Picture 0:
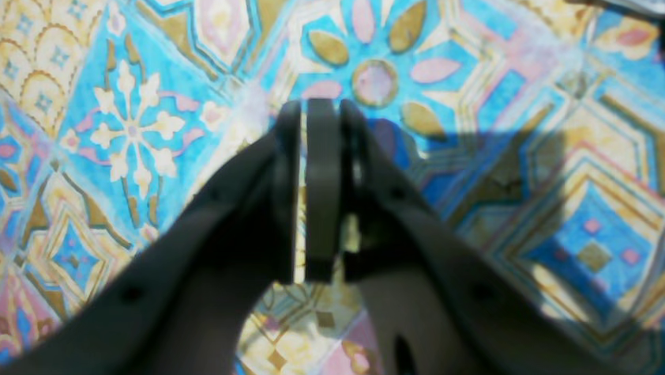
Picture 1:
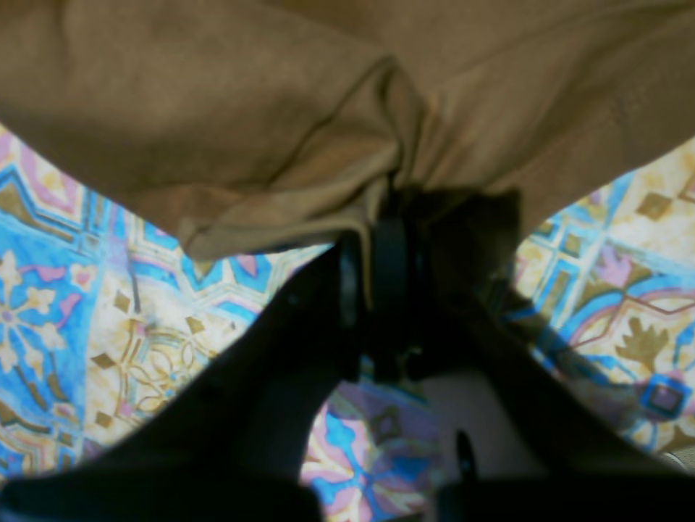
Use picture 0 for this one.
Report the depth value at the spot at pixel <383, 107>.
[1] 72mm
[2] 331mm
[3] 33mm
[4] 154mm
4
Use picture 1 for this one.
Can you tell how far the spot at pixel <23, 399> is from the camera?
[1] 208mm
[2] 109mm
1
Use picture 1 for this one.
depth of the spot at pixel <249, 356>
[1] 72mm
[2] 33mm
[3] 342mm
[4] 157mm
1
